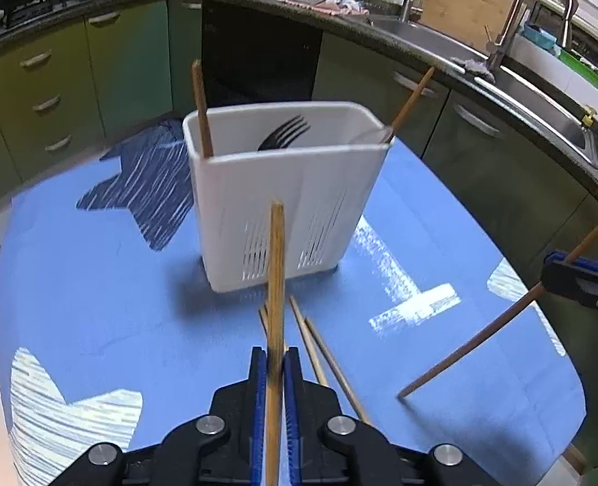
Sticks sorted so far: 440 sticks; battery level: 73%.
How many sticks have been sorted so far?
440 sticks
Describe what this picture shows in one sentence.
A robot gripper holds a wooden stick over a blue table in a kitchen, in front of a white holder with utensils in it, with more sticks lying nearby.
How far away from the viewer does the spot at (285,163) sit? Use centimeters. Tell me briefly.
I'd estimate 21.0 centimetres.
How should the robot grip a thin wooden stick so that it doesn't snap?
Gently, near its middle
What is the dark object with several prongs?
It is a fork.
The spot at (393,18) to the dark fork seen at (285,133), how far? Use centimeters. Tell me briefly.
Estimated: 108.5 centimetres.
